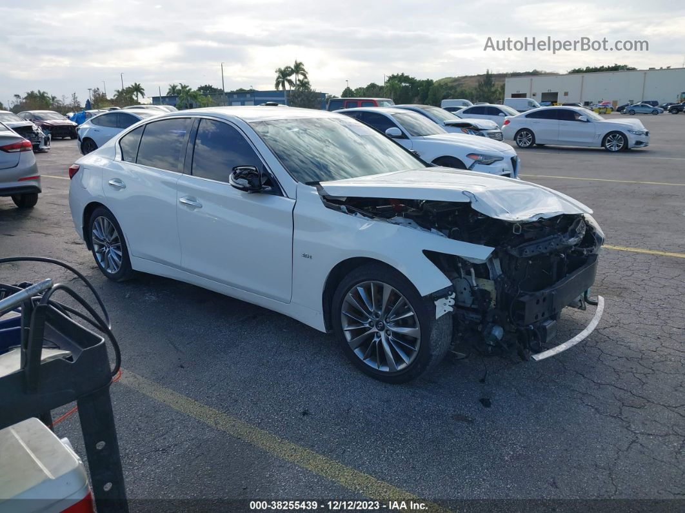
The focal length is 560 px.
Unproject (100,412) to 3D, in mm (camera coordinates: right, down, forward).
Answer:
(-728, 471, 1676)

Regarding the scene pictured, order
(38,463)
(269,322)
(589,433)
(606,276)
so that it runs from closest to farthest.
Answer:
(38,463) → (589,433) → (269,322) → (606,276)

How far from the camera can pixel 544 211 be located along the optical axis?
3.75 metres

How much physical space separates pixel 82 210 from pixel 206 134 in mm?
1961

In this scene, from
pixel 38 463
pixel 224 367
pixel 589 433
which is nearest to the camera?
pixel 38 463

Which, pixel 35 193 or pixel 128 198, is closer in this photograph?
pixel 128 198

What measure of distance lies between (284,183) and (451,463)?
2.25m

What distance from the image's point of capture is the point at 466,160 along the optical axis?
9.86m

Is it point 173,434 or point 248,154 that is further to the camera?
point 248,154

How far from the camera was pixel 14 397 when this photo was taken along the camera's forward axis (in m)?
1.50

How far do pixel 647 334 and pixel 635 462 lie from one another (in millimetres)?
1804

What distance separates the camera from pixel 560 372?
3861mm

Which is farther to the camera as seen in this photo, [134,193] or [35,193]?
[35,193]

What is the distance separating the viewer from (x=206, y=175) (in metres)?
4.65

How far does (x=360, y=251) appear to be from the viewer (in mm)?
3607

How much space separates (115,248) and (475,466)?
4.18 metres

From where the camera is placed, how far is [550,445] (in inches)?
121

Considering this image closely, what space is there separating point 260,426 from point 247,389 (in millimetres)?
470

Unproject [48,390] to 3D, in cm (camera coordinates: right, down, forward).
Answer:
(-82, 37, 155)

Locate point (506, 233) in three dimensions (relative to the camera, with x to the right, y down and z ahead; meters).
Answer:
(1.13, -0.16, 3.85)

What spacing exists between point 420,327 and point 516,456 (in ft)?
2.98

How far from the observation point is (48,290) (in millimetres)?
1639

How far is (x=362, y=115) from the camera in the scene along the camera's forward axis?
1238cm
